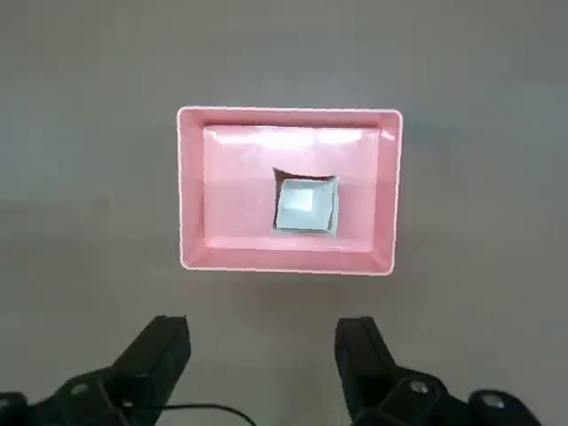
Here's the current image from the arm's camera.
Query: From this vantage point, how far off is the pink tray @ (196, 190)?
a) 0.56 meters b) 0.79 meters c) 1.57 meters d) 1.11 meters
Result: a) 0.56 meters
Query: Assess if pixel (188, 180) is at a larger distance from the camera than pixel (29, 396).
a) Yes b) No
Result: b) No
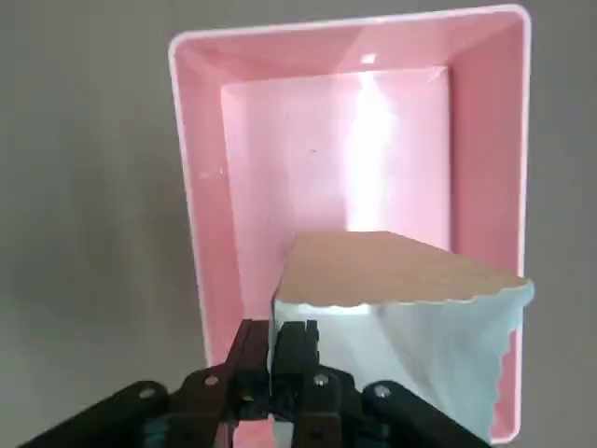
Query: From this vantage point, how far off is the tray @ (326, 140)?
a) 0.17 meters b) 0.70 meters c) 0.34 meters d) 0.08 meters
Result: c) 0.34 meters
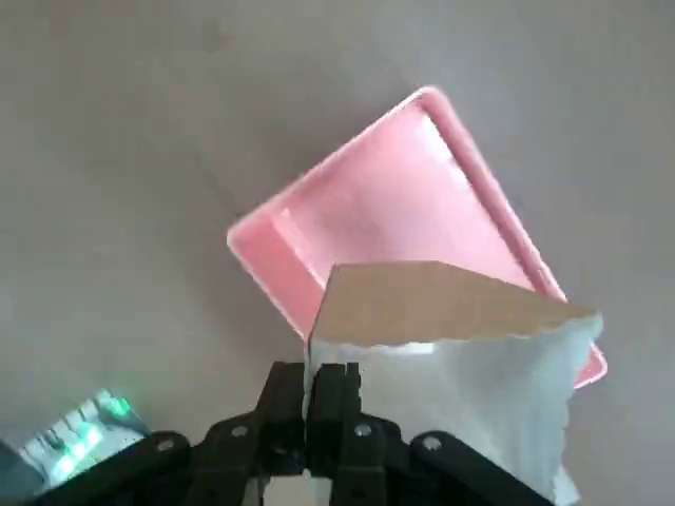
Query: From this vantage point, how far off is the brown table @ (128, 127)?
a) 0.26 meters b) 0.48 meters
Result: b) 0.48 meters
